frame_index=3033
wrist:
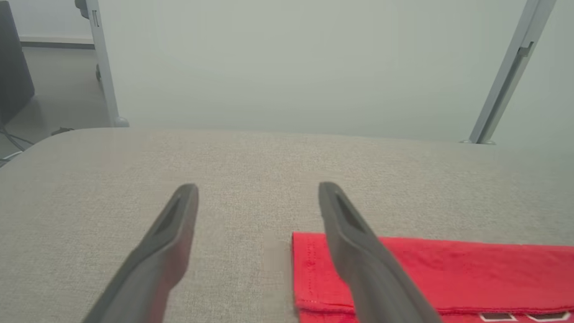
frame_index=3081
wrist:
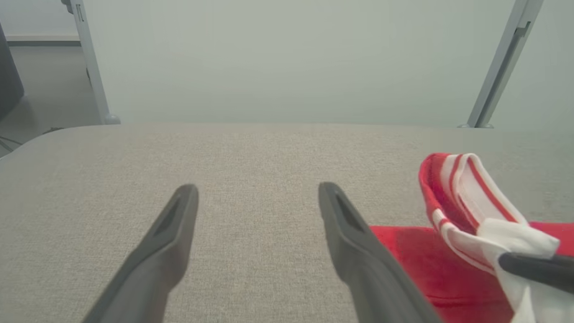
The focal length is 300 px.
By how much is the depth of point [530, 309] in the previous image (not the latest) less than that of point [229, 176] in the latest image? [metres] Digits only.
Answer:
0.103
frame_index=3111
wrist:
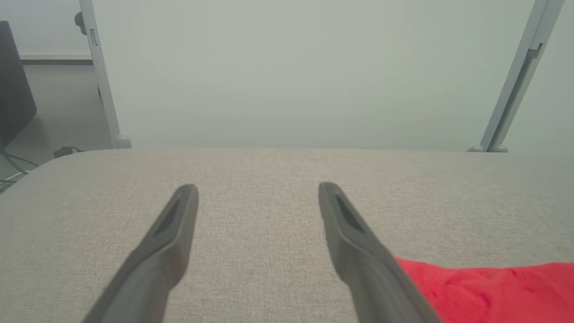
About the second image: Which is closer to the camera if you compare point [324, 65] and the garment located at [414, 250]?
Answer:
garment located at [414, 250]
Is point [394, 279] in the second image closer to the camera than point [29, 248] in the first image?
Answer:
yes
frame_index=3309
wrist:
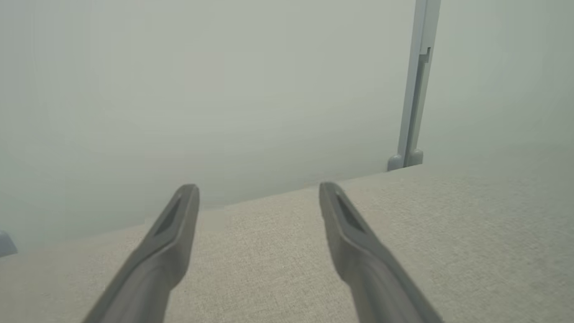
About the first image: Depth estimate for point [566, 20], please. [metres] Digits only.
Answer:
0.724
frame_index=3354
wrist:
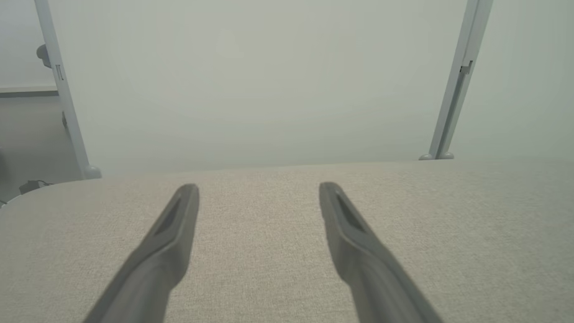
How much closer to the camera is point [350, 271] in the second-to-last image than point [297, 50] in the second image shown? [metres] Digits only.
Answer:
0.646
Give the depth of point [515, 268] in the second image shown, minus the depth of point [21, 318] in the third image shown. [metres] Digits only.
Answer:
-0.040
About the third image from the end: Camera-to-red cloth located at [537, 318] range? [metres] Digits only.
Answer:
0.232
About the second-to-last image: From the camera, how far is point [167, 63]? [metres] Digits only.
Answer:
0.564
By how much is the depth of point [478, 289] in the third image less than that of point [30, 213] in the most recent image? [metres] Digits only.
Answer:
0.135
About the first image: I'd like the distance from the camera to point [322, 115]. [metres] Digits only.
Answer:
0.817
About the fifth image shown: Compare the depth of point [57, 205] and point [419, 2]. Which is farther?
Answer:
point [419, 2]
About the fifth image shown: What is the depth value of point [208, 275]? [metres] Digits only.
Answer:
0.288
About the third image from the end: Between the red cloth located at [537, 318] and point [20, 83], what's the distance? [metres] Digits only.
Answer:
1.935
